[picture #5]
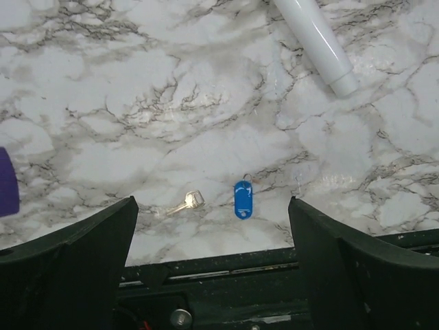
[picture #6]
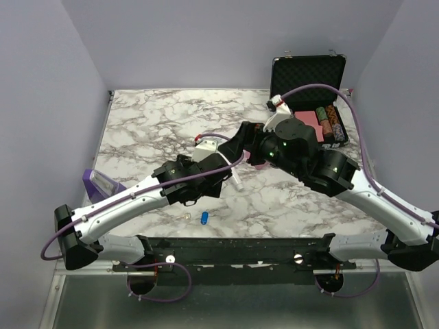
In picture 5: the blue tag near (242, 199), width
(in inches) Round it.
approximately 1 inch
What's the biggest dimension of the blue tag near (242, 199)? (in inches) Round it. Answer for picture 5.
approximately 2 inches
